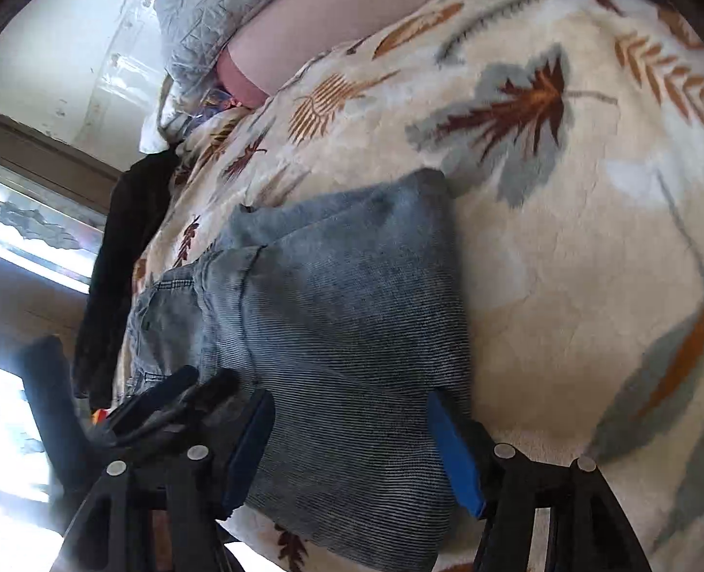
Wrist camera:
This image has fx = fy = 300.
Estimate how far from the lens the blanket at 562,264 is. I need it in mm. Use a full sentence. From the lens, the blanket at 562,264 is about 98 mm away.
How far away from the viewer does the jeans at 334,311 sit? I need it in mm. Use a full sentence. From the lens, the jeans at 334,311 is about 140 mm away.
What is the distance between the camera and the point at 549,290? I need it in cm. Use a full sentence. From the lens, the point at 549,290 is about 9.8 cm away.
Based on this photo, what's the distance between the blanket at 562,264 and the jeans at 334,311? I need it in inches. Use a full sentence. The actual distance between the blanket at 562,264 and the jeans at 334,311 is close to 4.1 in.
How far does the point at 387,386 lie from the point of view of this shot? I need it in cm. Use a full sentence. Seen from the camera, the point at 387,386 lies at a depth of 11.6 cm.
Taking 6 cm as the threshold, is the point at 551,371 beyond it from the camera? yes
